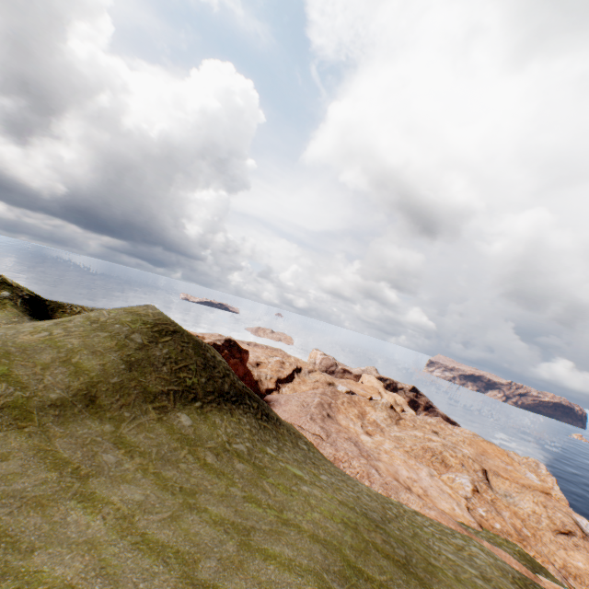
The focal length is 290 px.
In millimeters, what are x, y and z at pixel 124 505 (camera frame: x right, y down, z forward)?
(-6207, 7721, 10766)

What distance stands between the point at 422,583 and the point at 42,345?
79.2 ft

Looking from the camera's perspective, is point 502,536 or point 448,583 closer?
point 448,583

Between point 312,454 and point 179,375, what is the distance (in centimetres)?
1557

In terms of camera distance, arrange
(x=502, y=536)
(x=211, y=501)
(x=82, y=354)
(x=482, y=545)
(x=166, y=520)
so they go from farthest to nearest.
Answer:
(x=502, y=536), (x=482, y=545), (x=82, y=354), (x=211, y=501), (x=166, y=520)

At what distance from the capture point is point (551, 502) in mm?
34875

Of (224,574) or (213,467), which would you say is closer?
(224,574)

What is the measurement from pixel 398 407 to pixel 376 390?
22.8ft

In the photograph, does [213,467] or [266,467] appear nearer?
[213,467]

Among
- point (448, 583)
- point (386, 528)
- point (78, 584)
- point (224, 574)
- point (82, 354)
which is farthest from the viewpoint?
point (82, 354)

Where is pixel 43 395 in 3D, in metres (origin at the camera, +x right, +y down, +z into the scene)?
(-12.84, 5.16, 15.08)

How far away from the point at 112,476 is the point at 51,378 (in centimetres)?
758

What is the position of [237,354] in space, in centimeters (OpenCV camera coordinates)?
(-883, 940, 4594)

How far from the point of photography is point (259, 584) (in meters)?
8.55

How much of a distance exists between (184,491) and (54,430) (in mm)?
6812

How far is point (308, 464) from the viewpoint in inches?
935

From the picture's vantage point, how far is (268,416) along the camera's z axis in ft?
92.2

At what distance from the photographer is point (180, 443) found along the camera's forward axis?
16.5 metres

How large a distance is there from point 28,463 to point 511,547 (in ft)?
122

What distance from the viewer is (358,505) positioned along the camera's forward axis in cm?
1903

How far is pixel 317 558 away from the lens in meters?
11.0

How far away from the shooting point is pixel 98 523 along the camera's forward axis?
9469mm

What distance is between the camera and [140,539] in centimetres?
912
